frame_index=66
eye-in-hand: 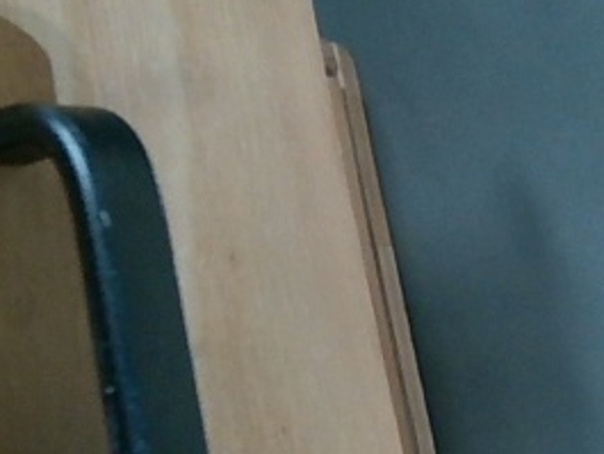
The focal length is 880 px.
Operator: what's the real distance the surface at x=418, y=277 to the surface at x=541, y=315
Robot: About 6.7 centimetres.
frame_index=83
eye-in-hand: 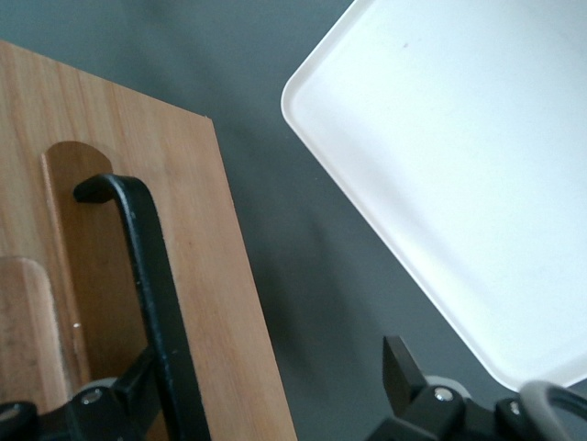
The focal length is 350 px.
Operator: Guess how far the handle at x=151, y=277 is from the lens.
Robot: About 12.3 centimetres.
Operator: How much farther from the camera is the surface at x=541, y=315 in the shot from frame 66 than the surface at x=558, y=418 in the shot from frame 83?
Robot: 30.0 centimetres.
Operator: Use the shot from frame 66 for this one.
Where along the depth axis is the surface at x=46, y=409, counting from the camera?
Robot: About 16.6 centimetres.
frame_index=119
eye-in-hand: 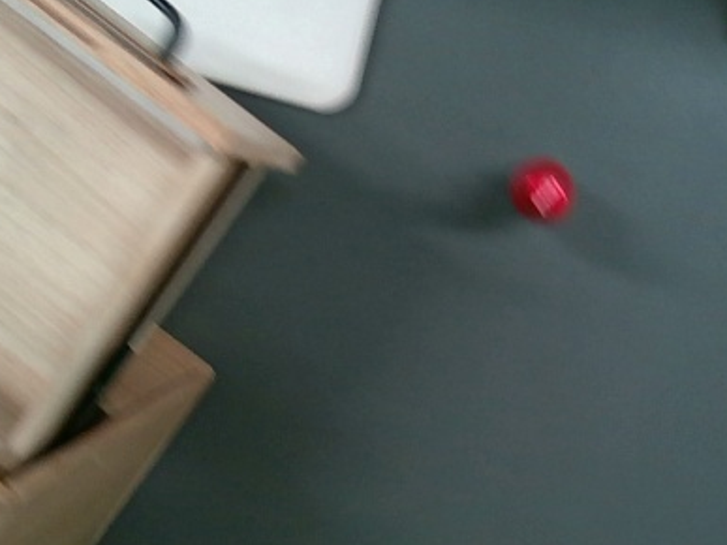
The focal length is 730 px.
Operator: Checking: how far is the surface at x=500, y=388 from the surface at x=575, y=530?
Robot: About 17.6 centimetres.
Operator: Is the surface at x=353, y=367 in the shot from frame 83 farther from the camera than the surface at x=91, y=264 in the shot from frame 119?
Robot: No.
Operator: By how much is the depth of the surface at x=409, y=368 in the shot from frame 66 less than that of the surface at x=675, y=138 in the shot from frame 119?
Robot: 24.1 centimetres.
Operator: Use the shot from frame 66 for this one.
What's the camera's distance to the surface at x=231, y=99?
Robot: About 24.0 centimetres.
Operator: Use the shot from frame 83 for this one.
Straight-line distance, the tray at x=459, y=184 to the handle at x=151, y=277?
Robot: About 28.7 centimetres.
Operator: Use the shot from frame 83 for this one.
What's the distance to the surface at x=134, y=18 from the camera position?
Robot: About 52.0 centimetres.
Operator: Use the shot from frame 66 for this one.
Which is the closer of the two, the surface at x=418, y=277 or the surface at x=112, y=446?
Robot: The surface at x=112, y=446.
